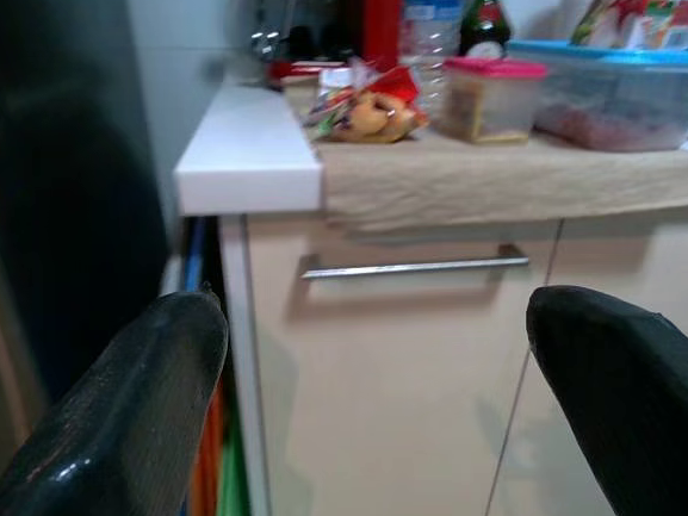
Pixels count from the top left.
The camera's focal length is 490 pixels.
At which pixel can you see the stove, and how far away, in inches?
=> I'd need a view that shows the stove, and this one doesn't.
Where in the image can you see the drawer handle?
=> (415, 265)
Point (74, 403) or point (574, 122), which one's closer?
=> Point (74, 403) is nearer the lens.
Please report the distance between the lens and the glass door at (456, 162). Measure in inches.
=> This image doesn't seem to have a glass door in it.
